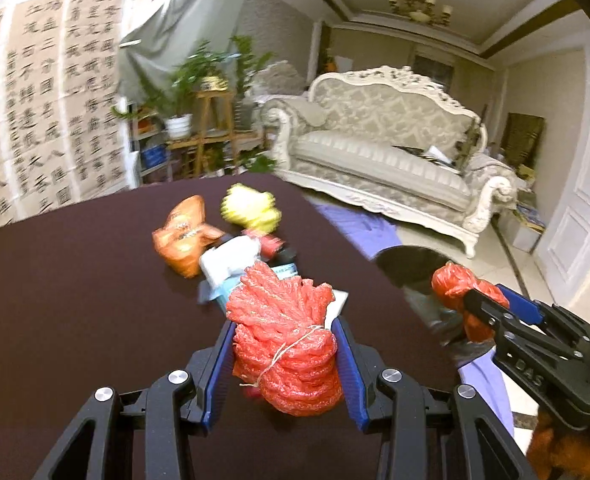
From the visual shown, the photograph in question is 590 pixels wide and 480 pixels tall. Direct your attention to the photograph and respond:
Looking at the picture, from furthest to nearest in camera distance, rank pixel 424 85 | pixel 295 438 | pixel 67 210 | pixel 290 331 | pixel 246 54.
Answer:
pixel 424 85
pixel 246 54
pixel 67 210
pixel 295 438
pixel 290 331

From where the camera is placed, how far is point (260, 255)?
287 mm

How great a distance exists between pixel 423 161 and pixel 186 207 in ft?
5.481

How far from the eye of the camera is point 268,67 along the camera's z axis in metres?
3.004

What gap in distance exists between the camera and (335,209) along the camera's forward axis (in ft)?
5.915

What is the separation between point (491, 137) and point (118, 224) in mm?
5136

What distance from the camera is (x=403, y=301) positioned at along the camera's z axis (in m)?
0.271

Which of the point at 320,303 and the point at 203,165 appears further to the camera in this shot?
the point at 203,165

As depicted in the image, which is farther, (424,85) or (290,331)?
(424,85)

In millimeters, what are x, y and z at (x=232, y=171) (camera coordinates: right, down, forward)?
(-407, -455, 1636)

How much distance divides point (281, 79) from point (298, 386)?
3890 millimetres

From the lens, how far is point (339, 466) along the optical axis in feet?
0.404

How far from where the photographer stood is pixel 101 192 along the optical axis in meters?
0.982

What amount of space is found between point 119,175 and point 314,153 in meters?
1.216

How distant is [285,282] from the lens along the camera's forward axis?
130 mm

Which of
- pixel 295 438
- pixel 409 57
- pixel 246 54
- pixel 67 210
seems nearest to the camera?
pixel 295 438

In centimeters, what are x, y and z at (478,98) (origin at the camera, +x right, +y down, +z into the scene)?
(364.4, -289.7, 363.8)

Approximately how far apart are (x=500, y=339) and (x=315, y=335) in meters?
0.113

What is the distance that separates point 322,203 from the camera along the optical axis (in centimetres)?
185.1

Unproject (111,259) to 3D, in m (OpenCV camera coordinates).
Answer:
(-0.226, 0.019, 0.263)

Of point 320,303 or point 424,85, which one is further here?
point 424,85

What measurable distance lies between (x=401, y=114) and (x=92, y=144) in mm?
2156

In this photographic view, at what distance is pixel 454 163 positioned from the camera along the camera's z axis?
68.17 inches
